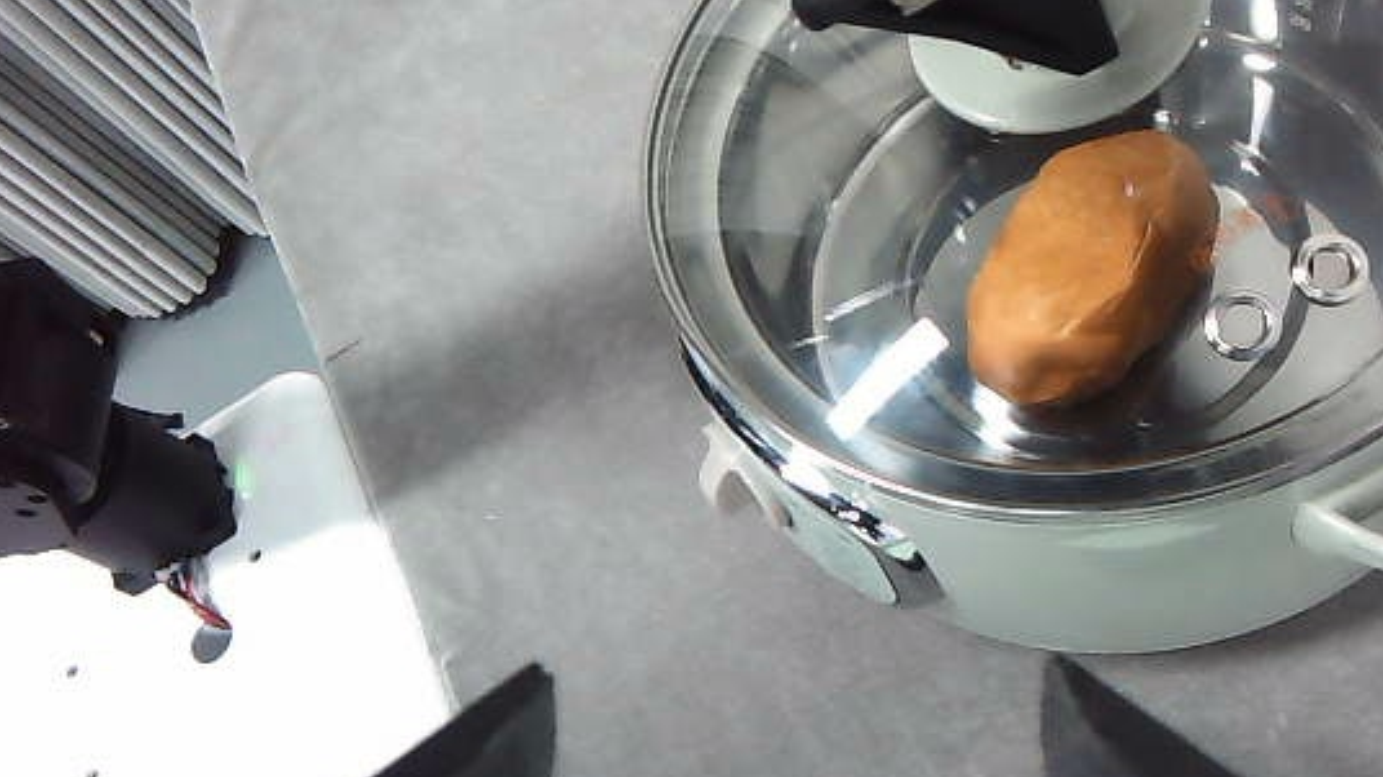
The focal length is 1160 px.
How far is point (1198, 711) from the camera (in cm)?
36.7
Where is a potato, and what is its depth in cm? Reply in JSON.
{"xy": [1100, 254], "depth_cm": 32.7}
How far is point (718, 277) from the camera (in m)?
0.335
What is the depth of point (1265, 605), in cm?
32.2
